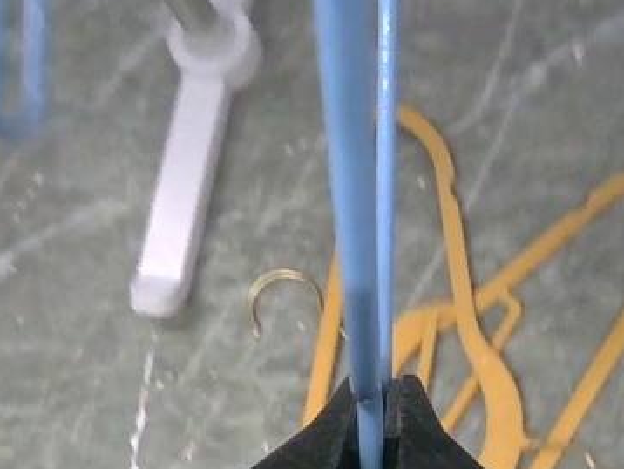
### How far into the scene is the spot at (x=490, y=314), counting from the camera? Round it.
Depth: 0.42 m.

### Can you tell how far the spot at (x=215, y=185) is from the camera? Round it.
Close to 0.48 m.

### If I'm looking through this camera, how far away is the spot at (x=251, y=53)? Round it.
I'd say 0.48 m.

### What's the camera's distance to the spot at (x=297, y=417)? Round it.
About 0.43 m from the camera.

### distance camera the spot at (x=149, y=159)
Round it.
Approximately 0.50 m.

